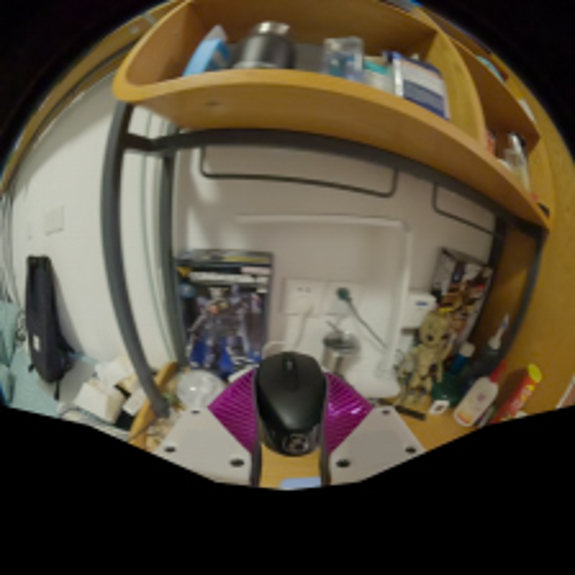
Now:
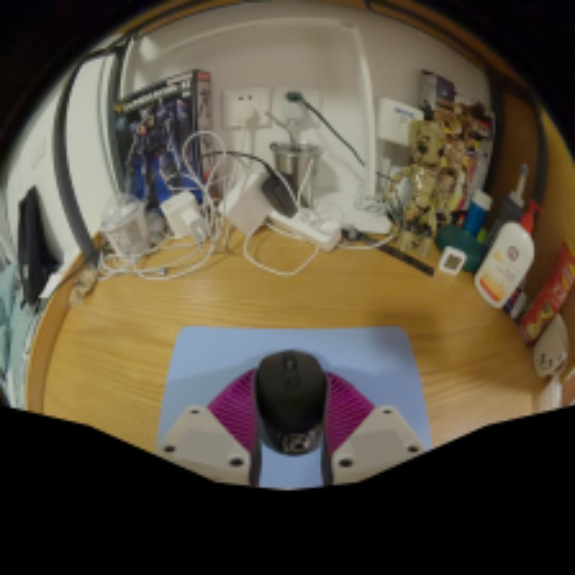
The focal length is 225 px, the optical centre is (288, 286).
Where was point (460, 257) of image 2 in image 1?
[444, 405]
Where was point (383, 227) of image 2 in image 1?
[394, 392]
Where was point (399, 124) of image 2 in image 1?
[416, 312]
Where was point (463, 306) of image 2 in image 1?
[443, 435]
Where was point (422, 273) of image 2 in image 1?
[418, 420]
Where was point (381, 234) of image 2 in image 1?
[392, 398]
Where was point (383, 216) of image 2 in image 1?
[395, 382]
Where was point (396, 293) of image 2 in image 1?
hidden
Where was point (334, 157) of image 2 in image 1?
[362, 337]
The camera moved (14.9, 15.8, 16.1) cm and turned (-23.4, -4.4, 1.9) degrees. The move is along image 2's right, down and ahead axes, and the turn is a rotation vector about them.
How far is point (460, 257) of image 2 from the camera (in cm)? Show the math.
Same point in image 1: (444, 405)
Lens distortion: too large to triangulate
Depth ≈ 29.1 cm
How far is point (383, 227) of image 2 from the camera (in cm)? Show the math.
Same point in image 1: (394, 392)
Lens distortion: too large to triangulate
Depth ≈ 37.2 cm
